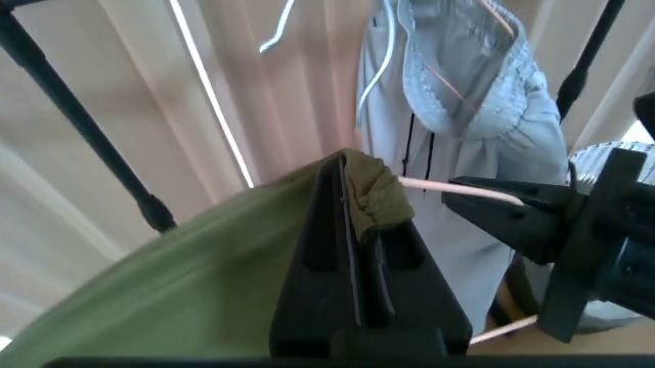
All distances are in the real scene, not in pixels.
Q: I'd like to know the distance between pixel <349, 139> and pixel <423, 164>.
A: 37 centimeters
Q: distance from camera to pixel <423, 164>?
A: 52 centimeters
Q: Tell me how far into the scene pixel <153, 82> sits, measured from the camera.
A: 66 centimeters
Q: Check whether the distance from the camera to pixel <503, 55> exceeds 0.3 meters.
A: yep
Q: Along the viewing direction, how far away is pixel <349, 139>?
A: 87 centimeters
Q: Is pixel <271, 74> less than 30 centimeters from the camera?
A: nope
